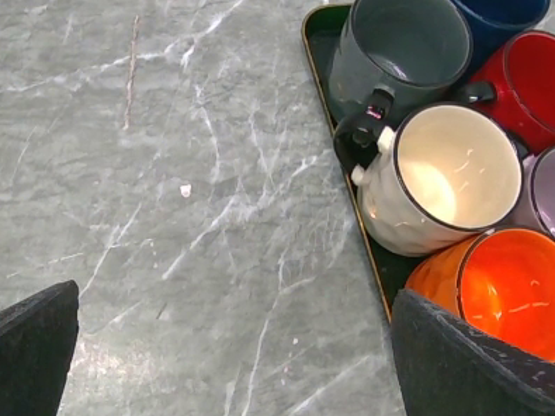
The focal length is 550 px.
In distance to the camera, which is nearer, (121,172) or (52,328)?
(52,328)

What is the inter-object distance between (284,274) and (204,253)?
0.060 m

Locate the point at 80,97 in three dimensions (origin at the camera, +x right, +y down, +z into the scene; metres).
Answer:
(-0.150, -0.084, 0.416)

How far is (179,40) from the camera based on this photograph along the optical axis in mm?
453

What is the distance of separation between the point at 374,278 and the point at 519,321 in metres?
0.103

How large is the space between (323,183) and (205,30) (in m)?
0.163

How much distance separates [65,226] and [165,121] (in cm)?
11.0

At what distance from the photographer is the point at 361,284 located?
0.410 m

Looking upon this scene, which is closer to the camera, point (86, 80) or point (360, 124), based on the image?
point (360, 124)

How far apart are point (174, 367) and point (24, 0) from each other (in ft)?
1.023

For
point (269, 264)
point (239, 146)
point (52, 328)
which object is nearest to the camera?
point (52, 328)

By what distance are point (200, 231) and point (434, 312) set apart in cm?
29.2

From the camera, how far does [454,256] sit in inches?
13.47

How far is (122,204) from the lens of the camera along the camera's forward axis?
0.393 m

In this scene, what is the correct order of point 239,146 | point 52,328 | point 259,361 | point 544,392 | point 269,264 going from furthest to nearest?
point 239,146
point 269,264
point 259,361
point 52,328
point 544,392

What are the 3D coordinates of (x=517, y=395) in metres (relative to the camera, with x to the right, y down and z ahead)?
(0.034, 0.027, 0.078)

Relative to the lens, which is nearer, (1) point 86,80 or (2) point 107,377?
(2) point 107,377

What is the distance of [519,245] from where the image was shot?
35.7cm

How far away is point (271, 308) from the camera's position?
0.389 m

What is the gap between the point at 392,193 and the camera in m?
0.353

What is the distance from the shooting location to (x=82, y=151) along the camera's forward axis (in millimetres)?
400

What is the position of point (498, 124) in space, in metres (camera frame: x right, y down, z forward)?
(0.144, -0.054, 0.367)

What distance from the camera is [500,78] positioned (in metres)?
0.381
